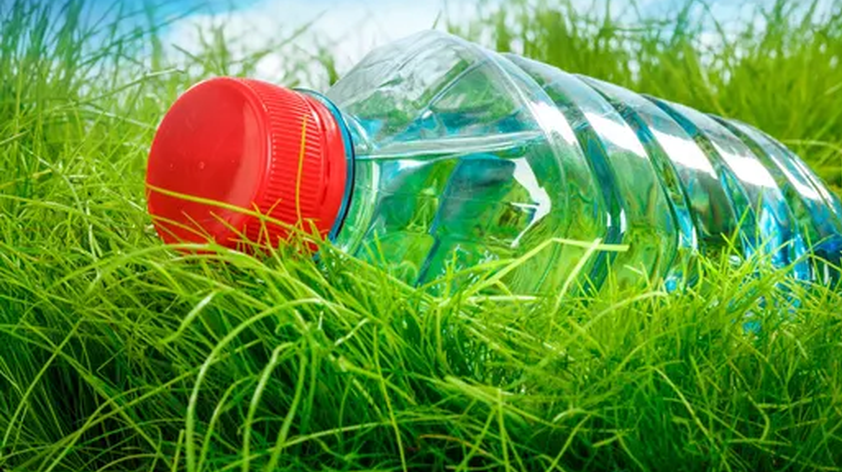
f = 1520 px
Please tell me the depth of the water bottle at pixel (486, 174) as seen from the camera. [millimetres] 335 mm
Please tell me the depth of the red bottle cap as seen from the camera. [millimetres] 307 mm
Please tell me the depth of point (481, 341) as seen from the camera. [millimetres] 300 mm
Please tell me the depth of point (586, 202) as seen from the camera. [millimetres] 343 mm
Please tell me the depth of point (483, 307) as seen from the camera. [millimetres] 304 mm
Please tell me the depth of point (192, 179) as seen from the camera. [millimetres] 314 mm
